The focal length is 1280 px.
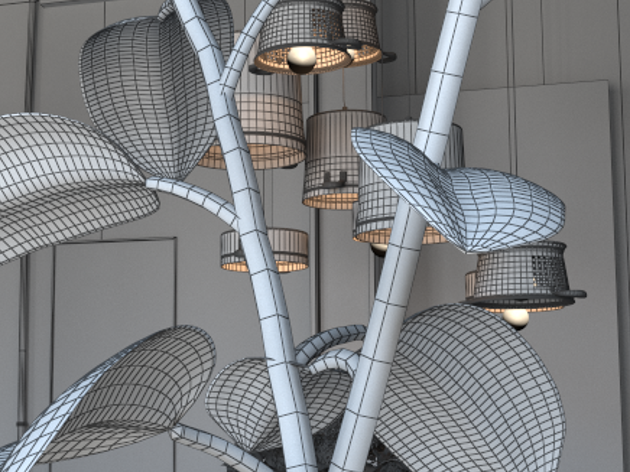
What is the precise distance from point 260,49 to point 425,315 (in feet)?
11.2

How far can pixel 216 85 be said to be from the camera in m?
0.47

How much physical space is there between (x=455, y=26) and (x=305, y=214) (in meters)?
6.20

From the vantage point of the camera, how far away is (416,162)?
0.99 ft

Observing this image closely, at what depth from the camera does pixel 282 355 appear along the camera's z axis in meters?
0.41

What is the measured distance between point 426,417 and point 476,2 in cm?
22

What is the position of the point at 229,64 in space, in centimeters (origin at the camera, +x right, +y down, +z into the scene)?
(-3, -6, 47)

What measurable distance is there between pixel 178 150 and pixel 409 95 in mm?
5954

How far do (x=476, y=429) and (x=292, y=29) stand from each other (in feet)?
10.9

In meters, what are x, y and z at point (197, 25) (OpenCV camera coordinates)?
(-0.04, -0.08, 0.48)

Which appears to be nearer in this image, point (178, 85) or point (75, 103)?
point (178, 85)

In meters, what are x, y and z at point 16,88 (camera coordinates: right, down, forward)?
(-1.70, -0.84, 7.19)

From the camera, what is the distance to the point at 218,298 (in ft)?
22.2

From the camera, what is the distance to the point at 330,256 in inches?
238

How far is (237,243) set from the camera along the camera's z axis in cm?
456

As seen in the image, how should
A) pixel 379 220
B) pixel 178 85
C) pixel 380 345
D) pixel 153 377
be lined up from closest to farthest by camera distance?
pixel 153 377 < pixel 380 345 < pixel 178 85 < pixel 379 220

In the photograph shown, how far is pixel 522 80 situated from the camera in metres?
6.62

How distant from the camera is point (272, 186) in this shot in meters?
6.62

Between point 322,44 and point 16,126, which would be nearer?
point 16,126

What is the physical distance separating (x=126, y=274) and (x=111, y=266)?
0.32 feet

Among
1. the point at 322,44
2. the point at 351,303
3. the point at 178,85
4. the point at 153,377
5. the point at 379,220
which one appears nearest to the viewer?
the point at 153,377

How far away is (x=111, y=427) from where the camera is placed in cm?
33

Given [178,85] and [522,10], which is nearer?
[178,85]
